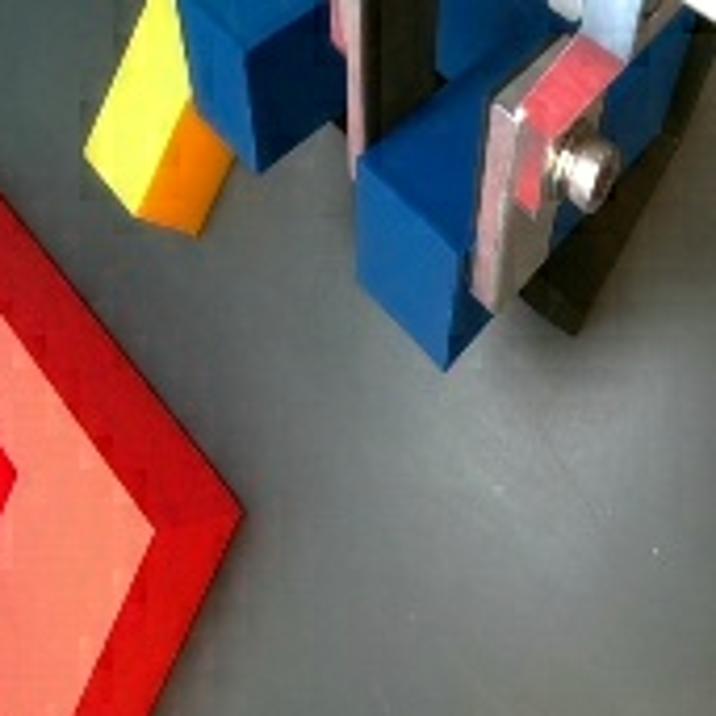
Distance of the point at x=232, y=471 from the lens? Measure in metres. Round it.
0.28 m.

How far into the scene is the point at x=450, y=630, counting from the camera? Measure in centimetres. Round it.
23 cm.

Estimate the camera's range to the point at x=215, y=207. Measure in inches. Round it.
11 in.

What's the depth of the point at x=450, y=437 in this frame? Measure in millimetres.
238 mm.

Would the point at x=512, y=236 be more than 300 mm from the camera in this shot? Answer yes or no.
No.

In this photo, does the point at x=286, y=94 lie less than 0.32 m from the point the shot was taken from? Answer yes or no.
Yes.

